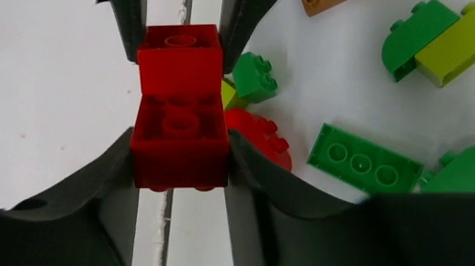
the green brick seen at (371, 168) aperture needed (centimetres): 3.1
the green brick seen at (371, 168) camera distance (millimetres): 231
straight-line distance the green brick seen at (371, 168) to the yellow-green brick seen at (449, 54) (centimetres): 8.2
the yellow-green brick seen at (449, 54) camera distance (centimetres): 20.2
